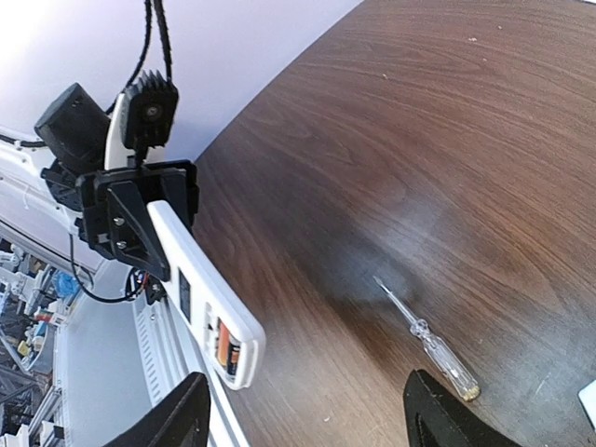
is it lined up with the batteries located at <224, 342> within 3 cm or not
No
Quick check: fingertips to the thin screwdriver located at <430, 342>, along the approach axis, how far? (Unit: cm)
Roughly 9.1 cm
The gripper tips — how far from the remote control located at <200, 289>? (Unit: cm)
Roughly 8.3 cm
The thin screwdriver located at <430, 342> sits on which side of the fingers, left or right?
Right
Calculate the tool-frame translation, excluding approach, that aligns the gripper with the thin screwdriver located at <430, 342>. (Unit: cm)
9.1 cm to the right, then 7.6 cm down
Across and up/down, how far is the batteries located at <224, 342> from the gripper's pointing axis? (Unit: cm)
4.0 cm to the left, then 2.7 cm down
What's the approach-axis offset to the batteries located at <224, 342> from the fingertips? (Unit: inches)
Roughly 1.9 in
